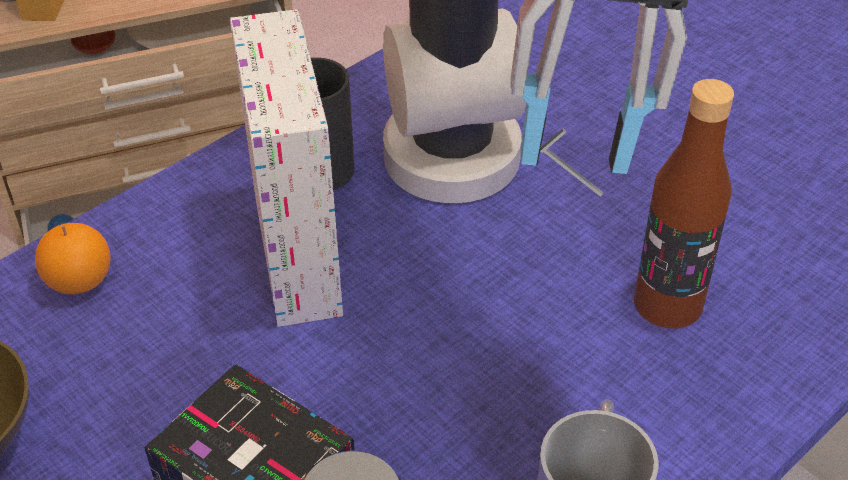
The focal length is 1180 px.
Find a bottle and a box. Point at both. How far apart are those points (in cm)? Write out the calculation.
Bottle: at (687, 214), depth ≈ 91.5 cm
Box: at (289, 165), depth ≈ 88.8 cm
Difference across the image ≈ 30.7 cm
Depth difference = 91.5 − 88.8 = 2.7 cm
Straight-line distance = √(difference across the image² + depth difference²) = √(30.7² + 2.7²) = 30.8 cm
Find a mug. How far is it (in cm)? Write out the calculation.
Position in the image: (597, 448)
Edges: (543, 439), (650, 439)
Apparent size = 650 − 543 = 107 px
Actual size ≈ 7.2 cm
Distance = focal length × actual size ÷ apparent size = 1180 × 7.2 ÷ 107 = 79.4 cm
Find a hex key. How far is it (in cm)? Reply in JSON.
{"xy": [545, 149], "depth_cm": 76.7}
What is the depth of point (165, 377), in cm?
97.4
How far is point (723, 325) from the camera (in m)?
1.011
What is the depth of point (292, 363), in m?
0.983
